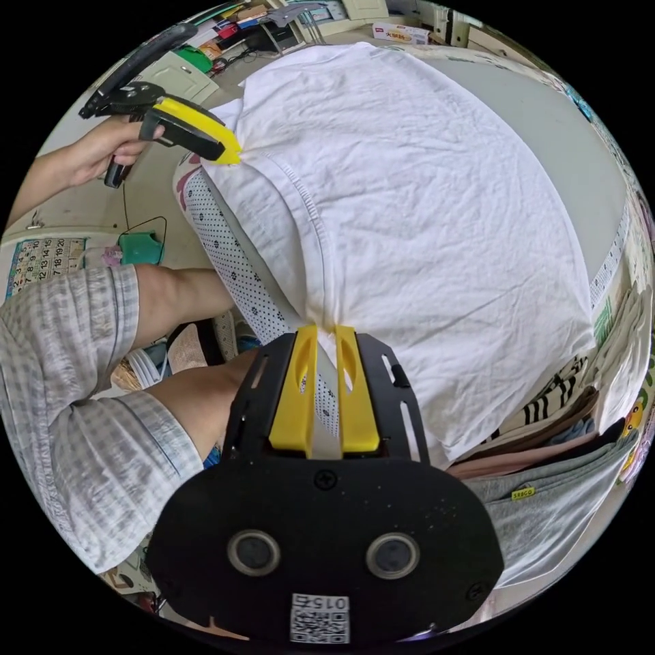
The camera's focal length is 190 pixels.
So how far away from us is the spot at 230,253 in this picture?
About 18.9 centimeters.
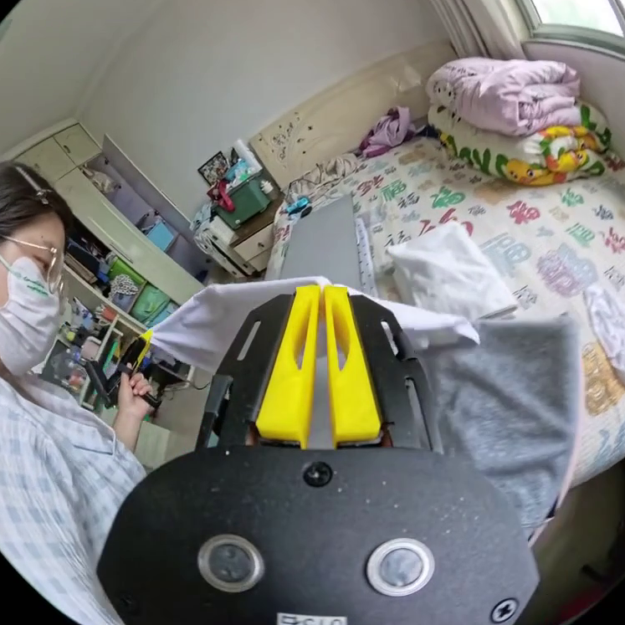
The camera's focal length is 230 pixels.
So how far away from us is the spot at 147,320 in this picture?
About 205.3 centimeters.
